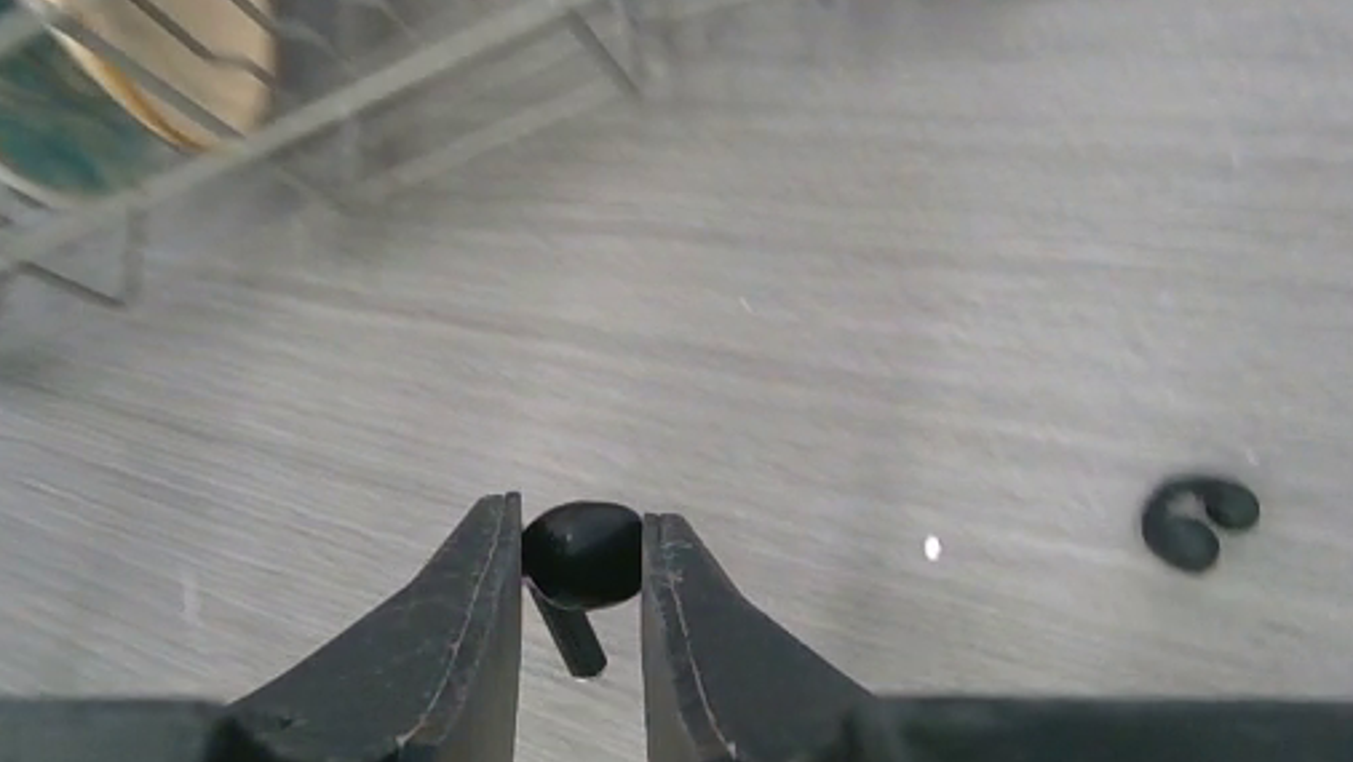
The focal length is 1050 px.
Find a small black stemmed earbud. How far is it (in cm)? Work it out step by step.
Pixel: (1175, 533)
Opposite edges: (1155, 554), (1233, 481)
Apparent size = sqrt((1233 - 1155)^2 + (554 - 481)^2) = 107 px
Actual size: about 2.6 cm
Depth = focal length * actual size / apparent size = 1050 * 2.6 / 107 = 25.5 cm
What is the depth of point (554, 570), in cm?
14.6
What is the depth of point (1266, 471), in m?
0.259
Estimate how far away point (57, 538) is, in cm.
45.0
